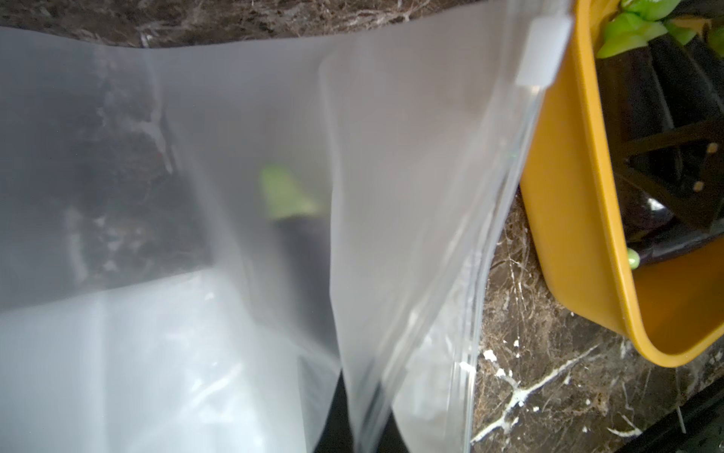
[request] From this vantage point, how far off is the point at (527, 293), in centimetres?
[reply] 22.2cm
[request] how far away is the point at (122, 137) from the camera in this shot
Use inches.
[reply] 5.5in
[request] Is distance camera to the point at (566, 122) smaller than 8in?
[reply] Yes
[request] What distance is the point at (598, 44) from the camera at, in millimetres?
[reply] 205mm
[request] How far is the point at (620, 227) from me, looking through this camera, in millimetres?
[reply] 134mm
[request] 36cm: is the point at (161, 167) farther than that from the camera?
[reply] No
